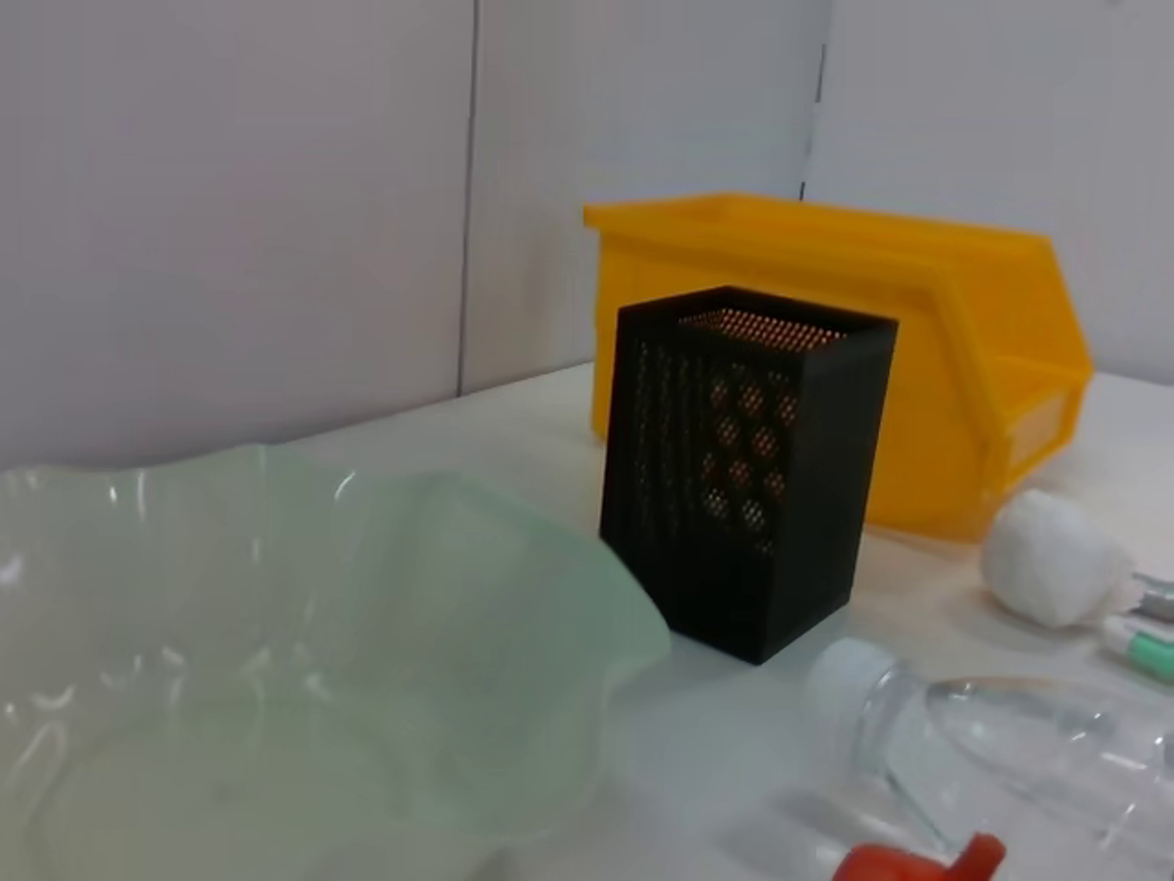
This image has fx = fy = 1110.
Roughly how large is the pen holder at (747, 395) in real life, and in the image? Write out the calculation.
Actual size: about 13.3 cm
Edges: (702, 640), (763, 294)
Size in the image = sqrt((763 - 702)^2 + (640 - 294)^2) = 351 px
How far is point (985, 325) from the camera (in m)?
0.566
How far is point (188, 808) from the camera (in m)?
0.285
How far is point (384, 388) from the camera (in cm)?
59.5
